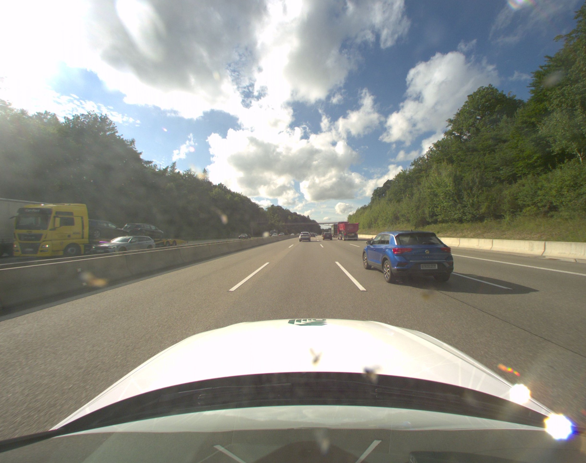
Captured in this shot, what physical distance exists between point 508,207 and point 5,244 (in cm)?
3997

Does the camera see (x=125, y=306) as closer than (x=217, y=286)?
Yes

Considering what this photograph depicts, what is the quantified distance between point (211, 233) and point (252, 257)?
66.8 metres

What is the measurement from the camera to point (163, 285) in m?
7.15

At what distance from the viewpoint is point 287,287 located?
21.6 ft

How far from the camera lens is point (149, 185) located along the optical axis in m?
57.7

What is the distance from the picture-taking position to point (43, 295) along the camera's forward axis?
5.90 m

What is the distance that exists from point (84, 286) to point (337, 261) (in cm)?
960

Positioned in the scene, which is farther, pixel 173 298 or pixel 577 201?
pixel 577 201

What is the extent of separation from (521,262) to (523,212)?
13.6 meters

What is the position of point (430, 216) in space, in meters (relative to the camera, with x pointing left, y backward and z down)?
(-20.53, -33.75, -2.16)

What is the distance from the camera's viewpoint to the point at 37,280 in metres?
5.95

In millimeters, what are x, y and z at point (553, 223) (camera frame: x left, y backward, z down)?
(-19054, -16096, -539)

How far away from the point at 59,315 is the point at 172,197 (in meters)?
63.3

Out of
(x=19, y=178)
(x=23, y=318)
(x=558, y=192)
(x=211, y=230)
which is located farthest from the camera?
(x=211, y=230)

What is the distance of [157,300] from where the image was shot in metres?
5.57

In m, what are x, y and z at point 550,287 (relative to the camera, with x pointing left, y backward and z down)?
(-6.73, -5.77, 1.44)

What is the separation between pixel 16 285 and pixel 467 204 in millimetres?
33659

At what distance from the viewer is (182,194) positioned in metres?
70.5

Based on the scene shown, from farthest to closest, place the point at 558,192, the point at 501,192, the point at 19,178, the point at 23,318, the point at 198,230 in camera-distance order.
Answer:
the point at 198,230 > the point at 19,178 > the point at 501,192 > the point at 558,192 > the point at 23,318

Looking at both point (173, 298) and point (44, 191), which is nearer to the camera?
point (173, 298)

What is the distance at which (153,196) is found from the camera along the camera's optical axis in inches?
2737

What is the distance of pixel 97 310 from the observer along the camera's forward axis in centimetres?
486
